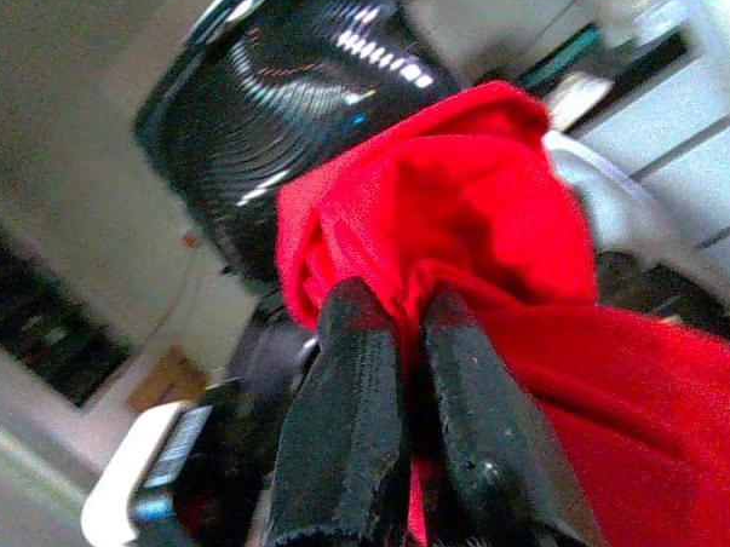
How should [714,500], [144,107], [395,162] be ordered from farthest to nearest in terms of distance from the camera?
1. [144,107]
2. [395,162]
3. [714,500]

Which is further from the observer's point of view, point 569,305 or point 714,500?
point 569,305

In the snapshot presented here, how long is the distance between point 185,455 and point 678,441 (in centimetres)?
12.4

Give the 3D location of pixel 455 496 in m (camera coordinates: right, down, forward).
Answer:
(0.011, 0.027, 0.060)

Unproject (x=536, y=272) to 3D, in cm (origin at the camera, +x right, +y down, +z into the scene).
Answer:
(4.0, 0.0, 11.6)

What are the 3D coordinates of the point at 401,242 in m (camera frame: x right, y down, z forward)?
(0.007, -0.006, 0.091)

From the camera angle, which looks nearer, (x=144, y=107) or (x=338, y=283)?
(x=338, y=283)

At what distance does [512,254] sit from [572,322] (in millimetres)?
20

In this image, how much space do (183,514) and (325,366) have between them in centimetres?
9.6

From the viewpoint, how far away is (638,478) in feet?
0.261

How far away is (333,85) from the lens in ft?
2.211

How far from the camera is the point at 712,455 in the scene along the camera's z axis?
8.3 centimetres

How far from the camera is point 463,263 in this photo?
0.348ft

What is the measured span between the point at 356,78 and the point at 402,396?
2.170 feet

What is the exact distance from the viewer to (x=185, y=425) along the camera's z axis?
152 mm

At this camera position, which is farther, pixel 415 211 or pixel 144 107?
pixel 144 107

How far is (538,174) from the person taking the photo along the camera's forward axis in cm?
11.1

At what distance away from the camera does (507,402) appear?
0.208ft

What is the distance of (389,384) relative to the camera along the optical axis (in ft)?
0.220

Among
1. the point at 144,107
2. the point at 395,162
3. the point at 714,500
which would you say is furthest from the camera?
the point at 144,107

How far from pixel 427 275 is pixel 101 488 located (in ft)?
0.393

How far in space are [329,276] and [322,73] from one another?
0.640m

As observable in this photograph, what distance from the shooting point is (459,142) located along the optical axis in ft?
0.335
